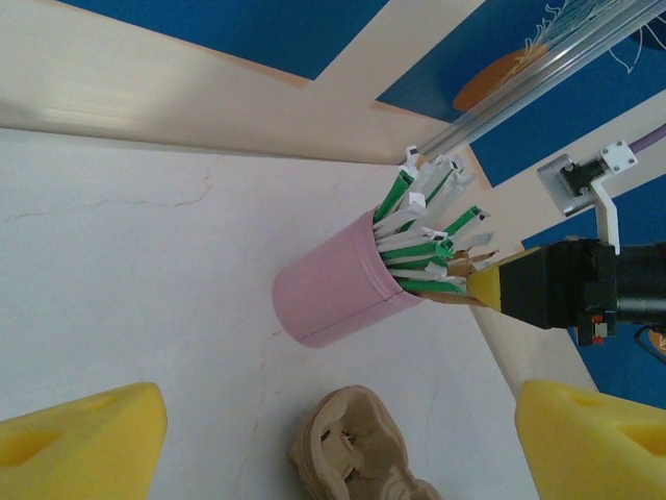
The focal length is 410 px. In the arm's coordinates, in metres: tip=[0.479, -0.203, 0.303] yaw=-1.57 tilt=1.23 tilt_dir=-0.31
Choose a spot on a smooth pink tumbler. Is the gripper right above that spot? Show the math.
Smooth pink tumbler: pixel (338, 291)
Spot straight below the gripper: below the image
Error right in the image ≈ 0.159 m
Error up in the image ≈ 0.183 m
Image right, in the arm's axes = (cos(yaw), sin(yaw)) = (cos(-1.57), sin(-1.57)) = (0.001, -1.000)
Image up, in the arm's axes = (-sin(yaw), cos(yaw)) = (1.000, 0.001)
Move = error right * image right + error up * image up = 0.159 * (0.001, -1.000) + 0.183 * (1.000, 0.001) = (0.183, -0.159) m
New position = tip + move = (0.479, -0.203) + (0.183, -0.159) = (0.662, -0.362) m
Length of the move = sqrt(0.183^2 + (-0.159)^2) = 0.242 m
Lined up (within 0.02 m)? 0.242 >= 0.02, so no
